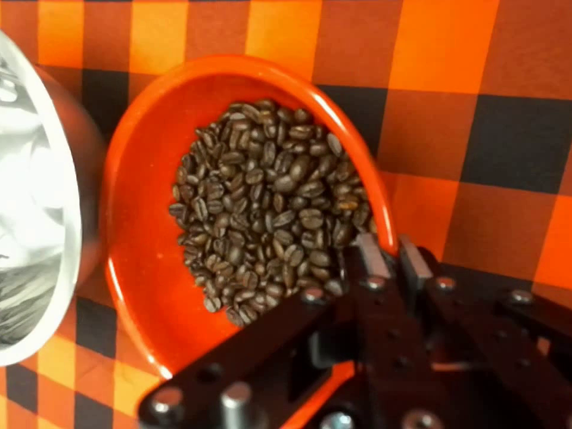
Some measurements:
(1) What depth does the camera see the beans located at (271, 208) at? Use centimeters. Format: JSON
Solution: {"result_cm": 21.5}
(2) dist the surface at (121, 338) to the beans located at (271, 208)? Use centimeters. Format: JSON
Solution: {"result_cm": 18.5}
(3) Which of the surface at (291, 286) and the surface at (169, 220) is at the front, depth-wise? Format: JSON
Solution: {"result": "surface at (291, 286)"}
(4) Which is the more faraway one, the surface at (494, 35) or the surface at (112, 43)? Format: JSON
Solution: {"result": "surface at (112, 43)"}
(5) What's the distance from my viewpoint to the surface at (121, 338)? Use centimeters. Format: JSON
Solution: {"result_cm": 32.6}
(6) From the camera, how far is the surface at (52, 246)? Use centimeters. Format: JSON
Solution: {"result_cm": 31.0}
